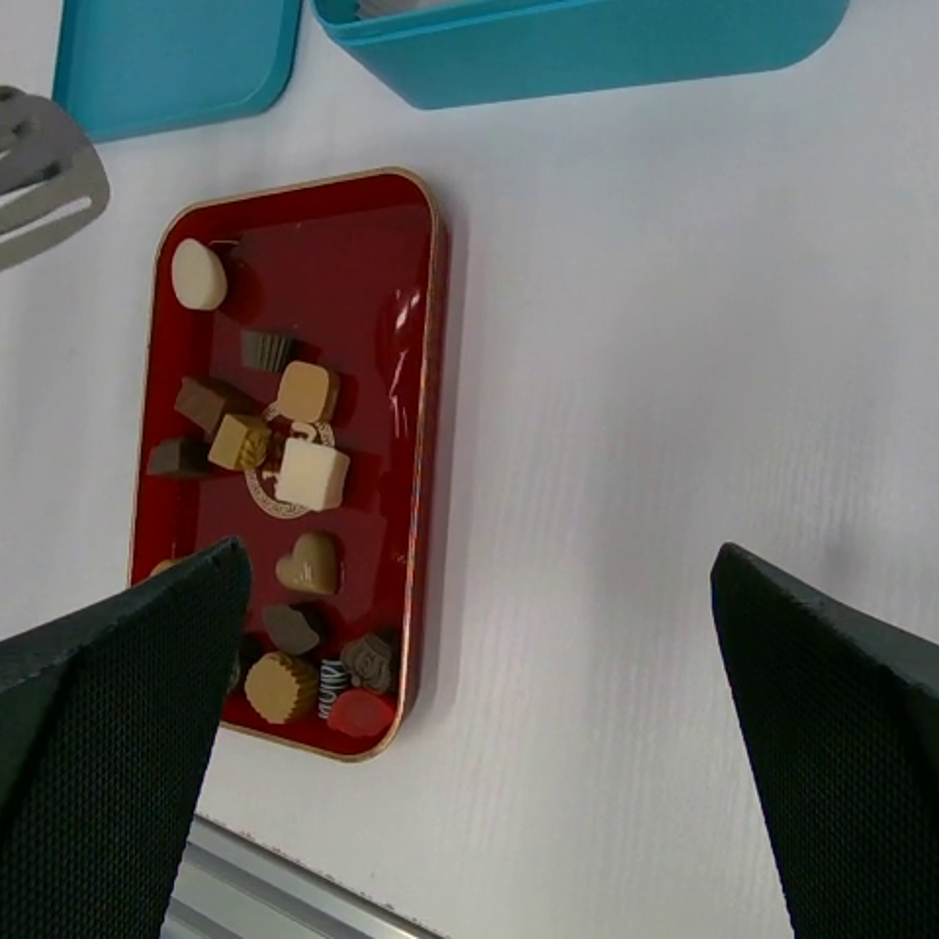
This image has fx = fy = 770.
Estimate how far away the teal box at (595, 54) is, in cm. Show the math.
Actual size ~ 16.1 cm
Endpoints: (353, 54), (806, 54)
Apparent size = 806 - 353 = 453 px
Depth = focal length * actual size / apparent size = 770 * 16.1 / 453 = 27.4 cm
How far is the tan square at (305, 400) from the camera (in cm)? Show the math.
Actual size ~ 2.5 cm
Endpoints: (300, 422), (314, 367)
Apparent size = sqrt((314 - 300)**2 + (422 - 367)**2) = 57 px
Depth = focal length * actual size / apparent size = 770 * 2.5 / 57 = 33.8 cm
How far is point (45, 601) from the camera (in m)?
0.436
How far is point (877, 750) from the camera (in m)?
0.087
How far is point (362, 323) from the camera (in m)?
0.333
